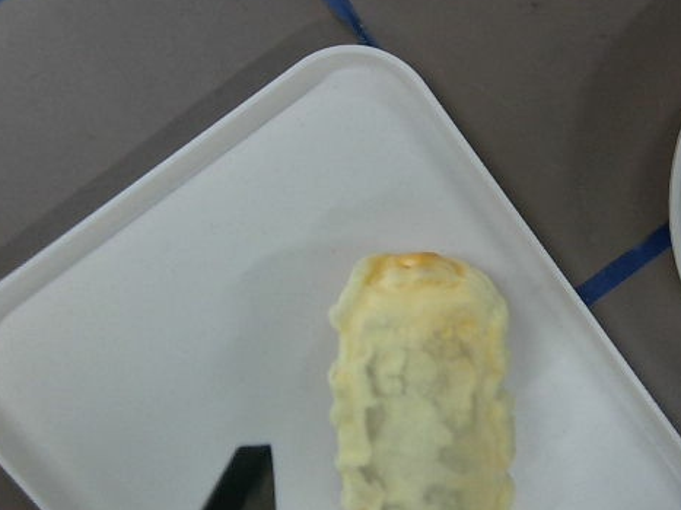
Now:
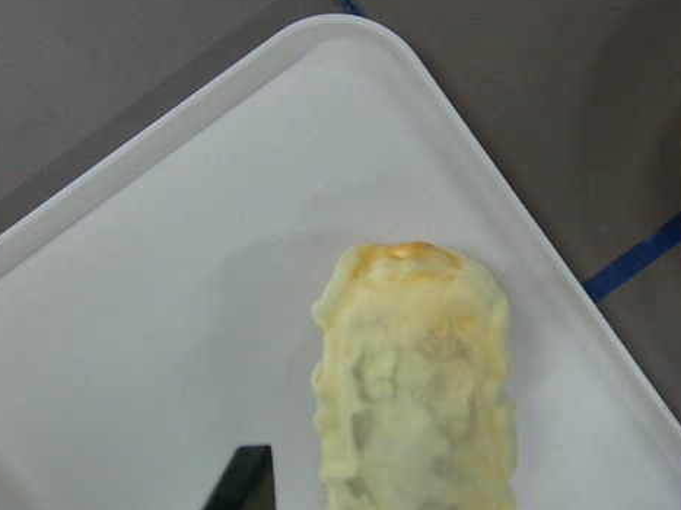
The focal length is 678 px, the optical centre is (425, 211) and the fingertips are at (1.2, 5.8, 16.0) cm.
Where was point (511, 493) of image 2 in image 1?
[509, 479]
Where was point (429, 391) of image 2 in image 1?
[435, 387]
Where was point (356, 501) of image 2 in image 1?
[369, 487]
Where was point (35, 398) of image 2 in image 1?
[75, 396]
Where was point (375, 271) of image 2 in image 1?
[386, 279]
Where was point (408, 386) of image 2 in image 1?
[416, 383]
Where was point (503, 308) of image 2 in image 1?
[503, 311]
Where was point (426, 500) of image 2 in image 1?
[432, 486]
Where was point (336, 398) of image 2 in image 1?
[350, 393]
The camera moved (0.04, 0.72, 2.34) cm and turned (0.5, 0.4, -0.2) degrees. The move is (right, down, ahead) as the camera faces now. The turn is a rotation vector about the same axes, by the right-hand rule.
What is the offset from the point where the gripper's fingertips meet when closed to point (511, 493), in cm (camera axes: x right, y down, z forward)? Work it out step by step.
In image 1: (509, 479)
Lens distortion: small
Without the rotation = (509, 479) rotated by (-0.5, -0.4, 0.2) degrees = (504, 486)
Shift in x = 504 − 511 = -7 px, too small to triangulate
Depth by eye ≈ 23.4 cm
Right of the camera = (x − centre x) × depth / focal length = (511 − 425) × 23.4 / 678 = 3.0 cm
Down from the camera = (y − centre y) × depth / focal length = (493 − 211) × 23.4 / 678 = 9.7 cm
From the fingertips = (right, down, depth) − fingertips = (3.0, 9.7, 23.4) − (1.2, 5.8, 16.0) = (1.8, 3.9, 7.4) cm
Between the fingers? no
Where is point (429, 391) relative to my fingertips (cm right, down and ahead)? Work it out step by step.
In image 1: (435, 387)
Lens distortion: small
Without the rotation = (435, 387) rotated by (-0.5, -0.4, 0.2) degrees = (430, 393)
Shift in y = 393 − 391 = 2 px, too small to triangulate
Depth by eye ≈ 22.1 cm
Right of the camera = (x − centre x) × depth / focal length = (429 − 425) × 22.1 / 678 = 0.1 cm
Down from the camera = (y − centre y) × depth / focal length = (391 − 211) × 22.1 / 678 = 5.9 cm
From the fingertips = (right, down, depth) − fingertips = (0.1, 5.9, 22.1) − (1.2, 5.8, 16.0) = (-1.1, 0.1, 6.1) cm
Between the fingers? no
